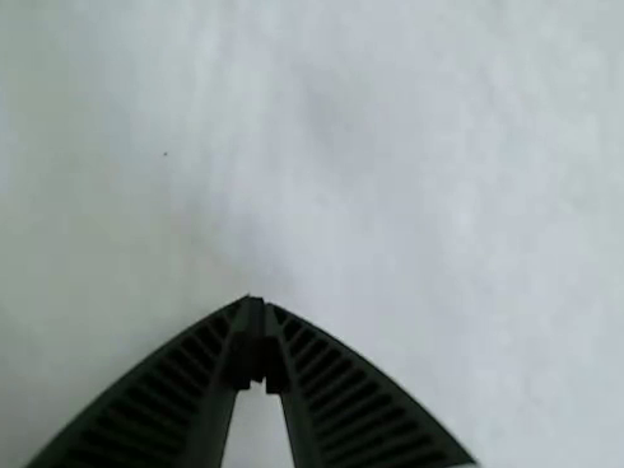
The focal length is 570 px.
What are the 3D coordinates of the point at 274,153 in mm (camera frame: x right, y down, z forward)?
(-9, -20, 140)

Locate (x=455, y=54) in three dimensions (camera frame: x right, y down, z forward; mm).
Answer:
(33, -41, 133)

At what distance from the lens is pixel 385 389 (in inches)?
3.91

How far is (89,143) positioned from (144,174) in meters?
0.02

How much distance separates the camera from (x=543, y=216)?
0.433ft

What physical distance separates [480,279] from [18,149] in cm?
12.2

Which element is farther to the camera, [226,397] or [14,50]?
[14,50]

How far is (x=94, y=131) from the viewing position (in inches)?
5.79

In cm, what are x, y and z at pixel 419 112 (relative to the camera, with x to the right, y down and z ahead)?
(2.5, -2.8, 13.4)

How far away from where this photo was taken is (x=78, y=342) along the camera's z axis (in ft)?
0.49

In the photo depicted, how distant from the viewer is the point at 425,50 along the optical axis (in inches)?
5.26

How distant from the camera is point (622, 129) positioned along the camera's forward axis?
0.422 ft

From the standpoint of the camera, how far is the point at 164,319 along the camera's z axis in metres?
0.15

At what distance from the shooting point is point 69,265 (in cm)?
15.0

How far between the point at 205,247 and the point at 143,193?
2.1cm

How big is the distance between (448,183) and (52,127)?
0.10 metres

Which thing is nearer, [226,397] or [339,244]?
[226,397]

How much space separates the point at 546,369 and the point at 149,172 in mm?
106

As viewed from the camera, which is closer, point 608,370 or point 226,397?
point 226,397

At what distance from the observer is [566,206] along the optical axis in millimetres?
131

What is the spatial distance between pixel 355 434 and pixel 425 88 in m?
0.08
